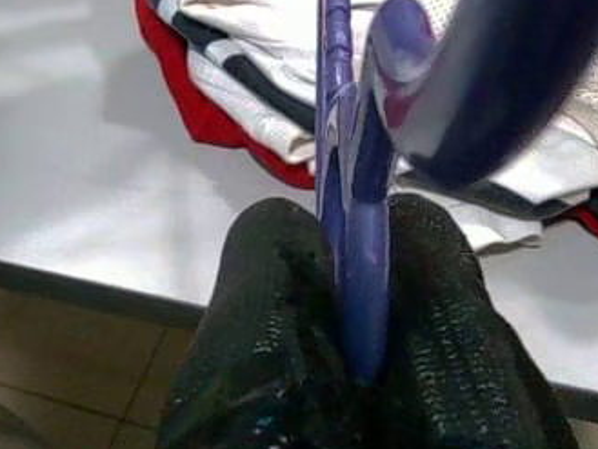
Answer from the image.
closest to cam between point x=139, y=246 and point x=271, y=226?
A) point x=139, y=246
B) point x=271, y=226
B
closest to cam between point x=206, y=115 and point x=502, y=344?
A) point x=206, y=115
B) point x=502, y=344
B
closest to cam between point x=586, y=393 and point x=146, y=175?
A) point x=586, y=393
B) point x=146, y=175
A
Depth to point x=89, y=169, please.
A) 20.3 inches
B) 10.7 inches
B
